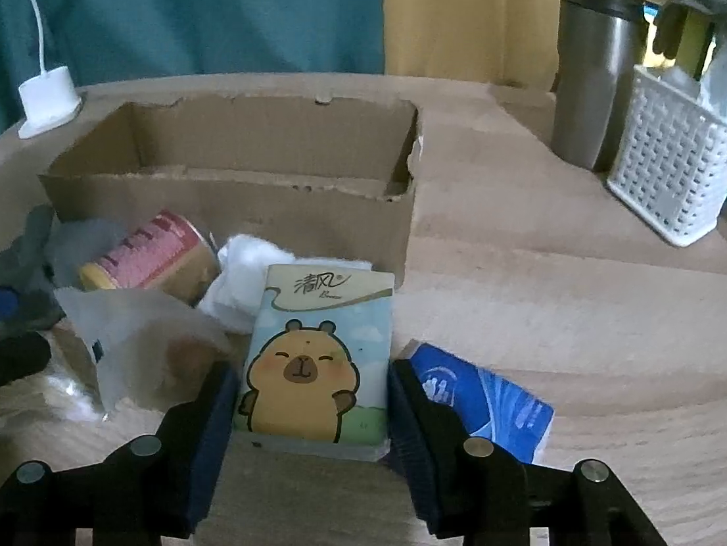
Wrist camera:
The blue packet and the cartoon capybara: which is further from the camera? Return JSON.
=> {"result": "blue packet"}
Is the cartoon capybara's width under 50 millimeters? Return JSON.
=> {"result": true}
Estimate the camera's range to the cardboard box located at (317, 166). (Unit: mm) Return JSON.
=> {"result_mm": 314}
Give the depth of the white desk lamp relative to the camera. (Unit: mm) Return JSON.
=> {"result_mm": 488}
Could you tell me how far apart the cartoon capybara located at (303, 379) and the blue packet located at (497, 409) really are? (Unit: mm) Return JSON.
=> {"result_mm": 95}
